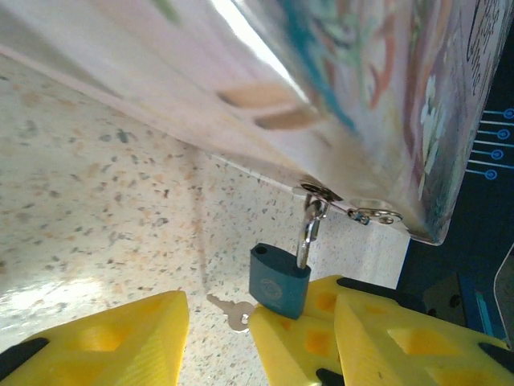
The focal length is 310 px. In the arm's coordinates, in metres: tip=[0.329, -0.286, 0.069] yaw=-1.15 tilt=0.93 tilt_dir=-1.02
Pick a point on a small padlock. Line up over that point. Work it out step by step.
Small padlock: pixel (279, 273)
Spot straight below the gripper: (148, 246)
Offset right in the image ≈ 0.022 m
Offset up in the image ≈ -0.004 m
Image right, in the arm's axes = (cos(yaw), sin(yaw)) = (cos(-1.15), sin(-1.15)) = (0.408, -0.913)
Image up, in the arm's axes = (-sin(yaw), cos(yaw)) = (0.913, 0.408)
Move = offset right × image right + offset up × image up = 0.022 × (0.408, -0.913) + (-0.004) × (0.913, 0.408) = (0.005, -0.022) m
Target = tip + move = (0.329, -0.286) + (0.005, -0.022) = (0.334, -0.308) m
Length of the move = √(0.005² + (-0.022)²) = 0.023 m
Lined up before moving (within 0.02 m)? 0.023 ≥ 0.02, so no
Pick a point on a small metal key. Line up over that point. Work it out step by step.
Small metal key: pixel (238, 311)
Spot straight below the gripper: (148, 246)
Offset right in the image ≈ 0.022 m
Offset up in the image ≈ -0.033 m
Image right, in the arm's axes = (cos(yaw), sin(yaw)) = (cos(-1.15), sin(-1.15)) = (0.408, -0.913)
Image up, in the arm's axes = (-sin(yaw), cos(yaw)) = (0.913, 0.408)
Move = offset right × image right + offset up × image up = 0.022 × (0.408, -0.913) + (-0.033) × (0.913, 0.408) = (-0.021, -0.034) m
Target = tip + move = (0.329, -0.286) + (-0.021, -0.034) = (0.308, -0.320) m
Length of the move = √((-0.021)² + (-0.034)²) = 0.040 m
Lined up before moving (within 0.02 m)? 0.040 ≥ 0.02, so no
